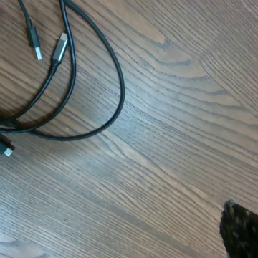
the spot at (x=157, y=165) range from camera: 28.7 centimeters.
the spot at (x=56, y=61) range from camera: 22.9 centimeters.
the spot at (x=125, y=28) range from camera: 24.9 centimeters.
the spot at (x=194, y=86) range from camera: 28.3 centimeters.
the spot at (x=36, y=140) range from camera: 24.2 centimeters.
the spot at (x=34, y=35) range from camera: 21.2 centimeters.
